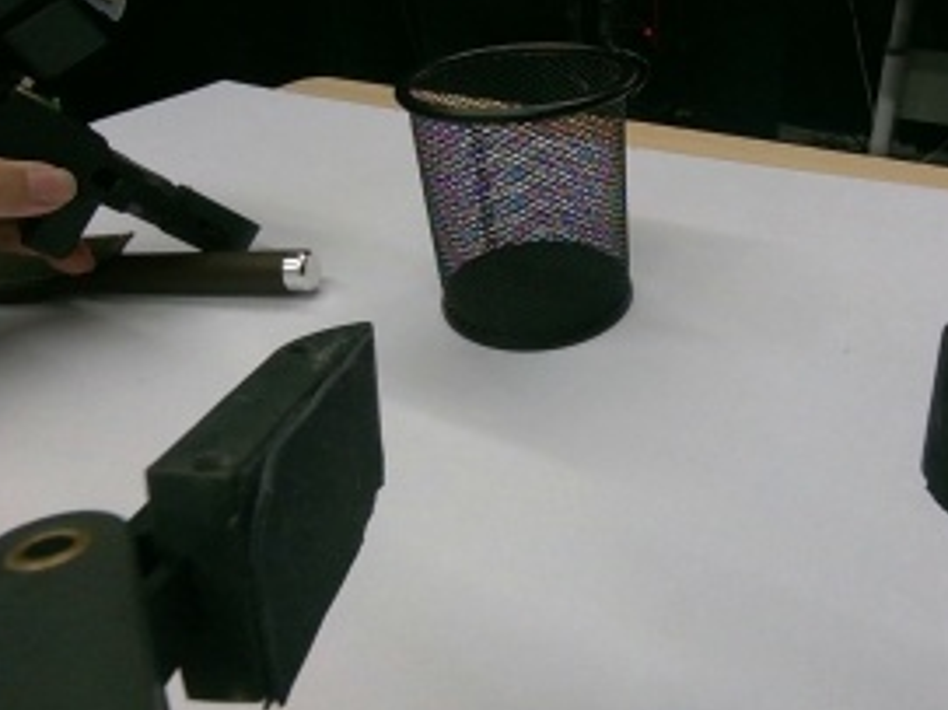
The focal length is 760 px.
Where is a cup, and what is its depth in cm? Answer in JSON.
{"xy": [508, 222], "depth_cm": 27.4}
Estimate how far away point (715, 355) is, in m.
0.296
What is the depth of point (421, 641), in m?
0.199
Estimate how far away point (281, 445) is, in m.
0.070
